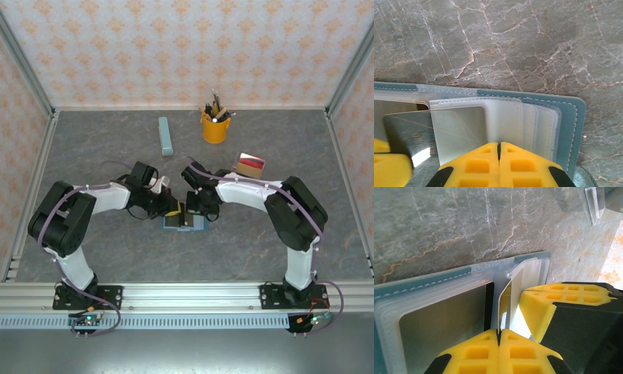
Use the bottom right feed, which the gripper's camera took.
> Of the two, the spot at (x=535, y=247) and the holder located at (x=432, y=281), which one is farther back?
the spot at (x=535, y=247)
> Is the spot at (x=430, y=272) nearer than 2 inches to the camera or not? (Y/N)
N
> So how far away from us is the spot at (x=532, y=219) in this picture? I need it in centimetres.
around 12.0 centimetres
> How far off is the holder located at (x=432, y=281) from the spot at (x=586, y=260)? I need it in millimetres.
around 320 millimetres
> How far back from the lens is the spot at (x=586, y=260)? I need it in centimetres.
around 30.8 centimetres
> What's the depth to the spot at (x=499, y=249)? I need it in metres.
around 0.103 metres
